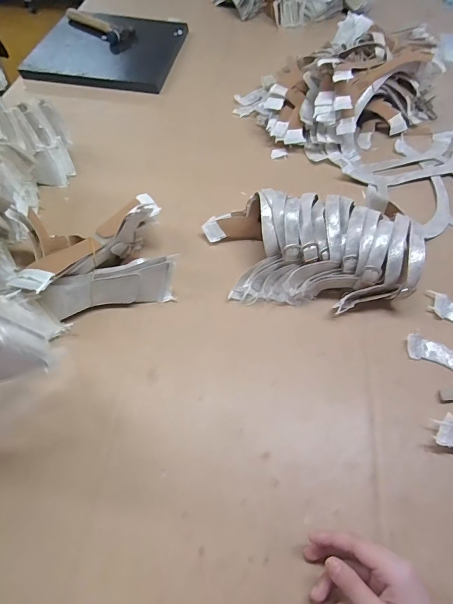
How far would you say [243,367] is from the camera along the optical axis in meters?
0.480

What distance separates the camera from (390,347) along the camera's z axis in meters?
0.511

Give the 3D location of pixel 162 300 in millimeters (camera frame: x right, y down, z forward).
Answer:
(-89, -2, 538)

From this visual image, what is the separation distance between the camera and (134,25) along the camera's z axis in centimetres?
93.3

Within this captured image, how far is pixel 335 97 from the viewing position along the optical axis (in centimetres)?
67.0

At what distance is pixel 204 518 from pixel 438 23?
1312 millimetres

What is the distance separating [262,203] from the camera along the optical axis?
1.794ft

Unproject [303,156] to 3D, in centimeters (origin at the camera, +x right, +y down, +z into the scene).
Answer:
(14.3, -27.2, 72.3)

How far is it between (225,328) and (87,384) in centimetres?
18.6

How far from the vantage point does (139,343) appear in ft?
1.656

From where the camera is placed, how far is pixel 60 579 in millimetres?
363

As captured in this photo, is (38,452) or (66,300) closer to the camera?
(38,452)

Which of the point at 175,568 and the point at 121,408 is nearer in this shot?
the point at 175,568

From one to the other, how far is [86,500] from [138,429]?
0.085 metres

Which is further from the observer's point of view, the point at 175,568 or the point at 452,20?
the point at 452,20

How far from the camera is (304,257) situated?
20.69 inches

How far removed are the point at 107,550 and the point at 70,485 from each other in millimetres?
75

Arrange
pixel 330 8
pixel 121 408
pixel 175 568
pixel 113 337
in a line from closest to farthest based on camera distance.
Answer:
pixel 175 568, pixel 121 408, pixel 113 337, pixel 330 8

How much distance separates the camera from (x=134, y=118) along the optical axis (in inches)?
29.53

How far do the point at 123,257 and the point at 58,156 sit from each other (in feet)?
0.809

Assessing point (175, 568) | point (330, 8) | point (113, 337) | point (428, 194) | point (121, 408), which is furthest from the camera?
point (330, 8)

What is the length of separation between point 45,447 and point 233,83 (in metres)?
0.814

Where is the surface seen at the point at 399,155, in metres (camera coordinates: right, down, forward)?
(0.326, -0.278, 0.731)
